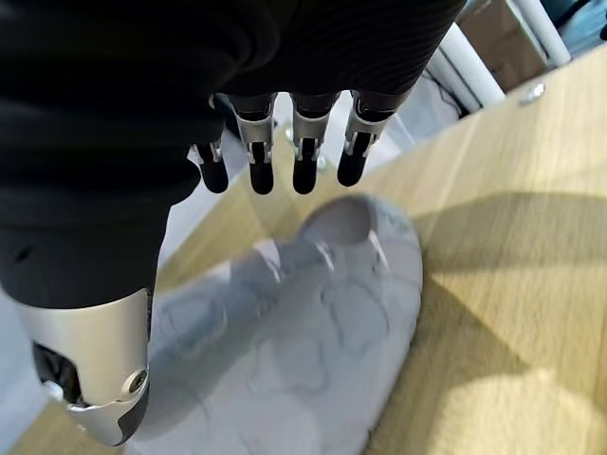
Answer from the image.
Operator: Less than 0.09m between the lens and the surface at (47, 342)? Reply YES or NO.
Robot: YES
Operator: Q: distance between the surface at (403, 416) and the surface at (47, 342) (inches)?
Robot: 4.3in
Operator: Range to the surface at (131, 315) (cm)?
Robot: 6.9cm
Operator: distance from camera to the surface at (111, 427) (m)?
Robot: 0.081m
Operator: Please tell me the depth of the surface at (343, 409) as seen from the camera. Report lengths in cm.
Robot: 10.1cm
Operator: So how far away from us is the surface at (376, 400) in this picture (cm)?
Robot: 10.4cm
